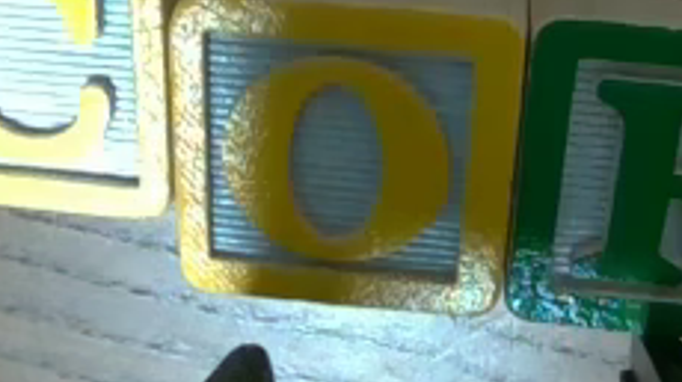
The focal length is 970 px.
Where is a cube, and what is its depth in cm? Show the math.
Location: (354, 16)
Edge pixels: (175, 92), (518, 122)
Apparent size = √((518 - 175)² + (122 - 92)²) = 344 px
Physical size ≈ 2.9 cm
Depth = focal length × physical size / apparent size = 970 × 2.9 / 344 = 8.2 cm
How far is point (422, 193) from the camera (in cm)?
8.4
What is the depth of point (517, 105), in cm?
8.0
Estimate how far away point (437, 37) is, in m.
0.079
